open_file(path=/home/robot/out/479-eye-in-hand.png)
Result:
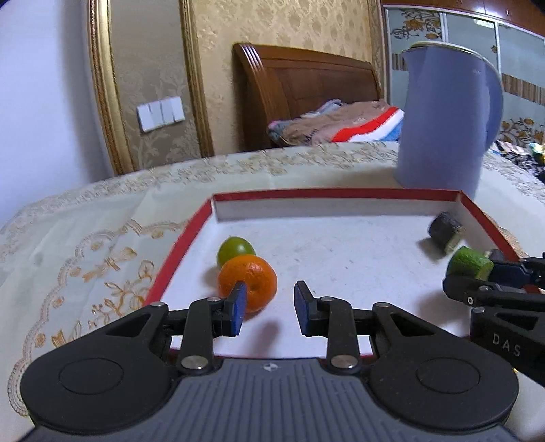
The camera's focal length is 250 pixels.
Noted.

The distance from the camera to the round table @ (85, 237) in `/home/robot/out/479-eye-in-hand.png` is 30.3 centimetres.
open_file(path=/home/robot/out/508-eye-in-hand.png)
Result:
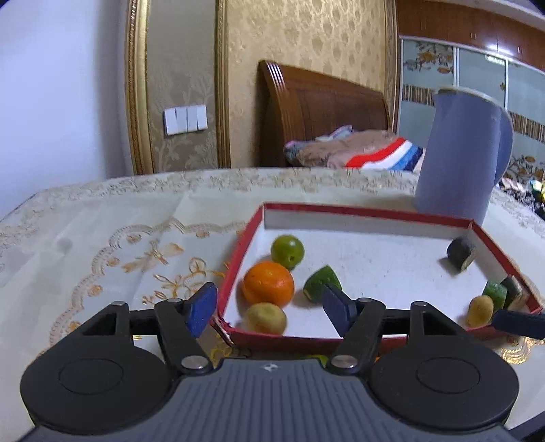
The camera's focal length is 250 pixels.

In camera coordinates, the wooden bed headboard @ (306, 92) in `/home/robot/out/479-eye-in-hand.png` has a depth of 125.7 centimetres.
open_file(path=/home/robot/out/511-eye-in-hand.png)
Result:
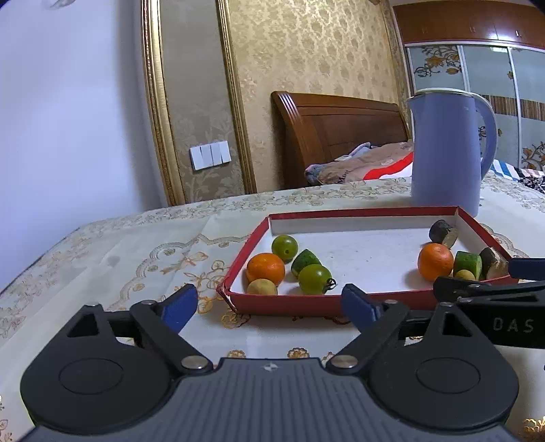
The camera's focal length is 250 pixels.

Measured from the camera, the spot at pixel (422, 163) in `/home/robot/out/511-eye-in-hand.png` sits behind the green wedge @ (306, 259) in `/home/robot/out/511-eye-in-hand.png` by 11.6 centimetres.
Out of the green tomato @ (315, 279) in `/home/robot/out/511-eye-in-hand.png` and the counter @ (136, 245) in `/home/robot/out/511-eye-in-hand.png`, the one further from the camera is the counter.
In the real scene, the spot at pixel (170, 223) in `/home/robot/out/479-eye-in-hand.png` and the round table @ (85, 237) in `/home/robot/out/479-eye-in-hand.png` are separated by 14.4 centimetres, point to point.
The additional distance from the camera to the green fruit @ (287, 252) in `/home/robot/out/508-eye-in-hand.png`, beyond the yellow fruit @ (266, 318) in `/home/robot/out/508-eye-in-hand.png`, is 7.5 centimetres.
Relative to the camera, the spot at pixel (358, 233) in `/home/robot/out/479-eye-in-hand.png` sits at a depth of 25.9 centimetres.
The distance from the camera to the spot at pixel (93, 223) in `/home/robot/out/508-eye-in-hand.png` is 33.4 centimetres.
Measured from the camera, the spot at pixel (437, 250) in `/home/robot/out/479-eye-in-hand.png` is 22.2 centimetres away.
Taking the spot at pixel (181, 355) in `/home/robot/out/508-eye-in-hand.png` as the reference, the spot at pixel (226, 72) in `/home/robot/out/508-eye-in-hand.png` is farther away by 78.5 centimetres.
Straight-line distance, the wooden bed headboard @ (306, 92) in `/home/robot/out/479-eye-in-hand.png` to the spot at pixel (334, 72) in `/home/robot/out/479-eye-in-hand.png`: 43.3 centimetres.
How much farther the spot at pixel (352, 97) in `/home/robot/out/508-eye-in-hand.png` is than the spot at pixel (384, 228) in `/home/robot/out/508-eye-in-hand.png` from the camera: 129.8 centimetres.
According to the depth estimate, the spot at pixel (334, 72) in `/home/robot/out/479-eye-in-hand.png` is 146.3 centimetres from the camera.
